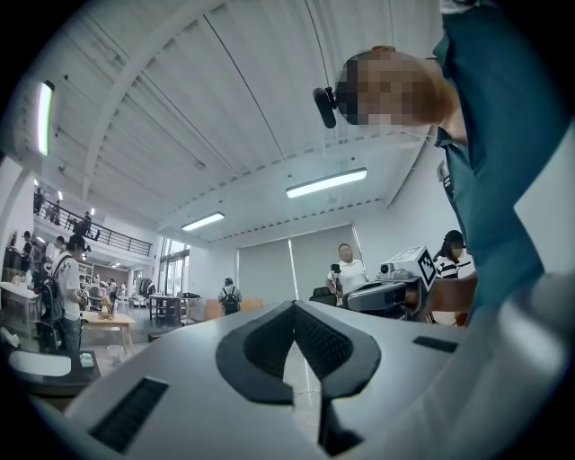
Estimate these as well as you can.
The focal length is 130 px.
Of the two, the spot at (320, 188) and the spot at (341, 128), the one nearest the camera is the spot at (341, 128).
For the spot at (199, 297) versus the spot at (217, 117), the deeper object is the spot at (199, 297).
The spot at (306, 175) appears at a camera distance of 2.11 m.
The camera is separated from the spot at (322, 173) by 2.09 m.
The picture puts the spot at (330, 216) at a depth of 3.42 m.
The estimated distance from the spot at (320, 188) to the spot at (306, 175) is 0.42 m.
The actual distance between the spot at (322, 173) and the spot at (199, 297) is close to 4.70 m.
